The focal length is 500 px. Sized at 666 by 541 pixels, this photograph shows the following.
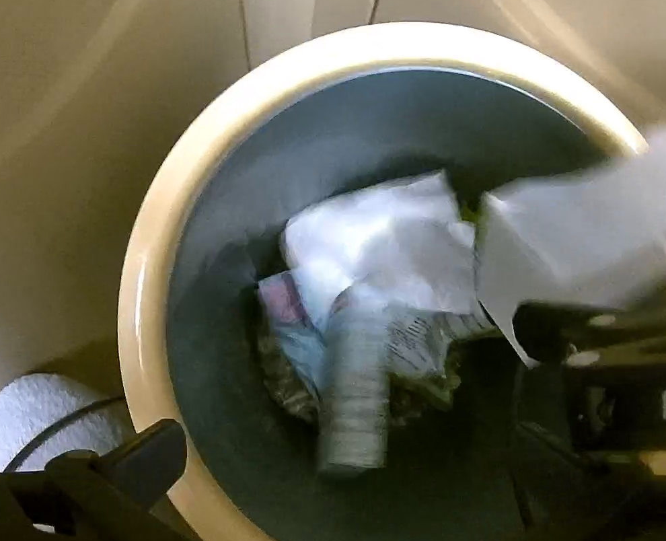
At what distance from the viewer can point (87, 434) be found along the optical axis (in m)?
0.234

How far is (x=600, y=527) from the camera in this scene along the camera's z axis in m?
0.063

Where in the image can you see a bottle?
(356, 413)

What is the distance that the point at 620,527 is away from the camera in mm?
64

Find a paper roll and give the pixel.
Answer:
(31, 413)

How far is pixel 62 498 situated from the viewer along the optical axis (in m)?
0.077

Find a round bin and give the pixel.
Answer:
[145,286]

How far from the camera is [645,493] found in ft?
0.230
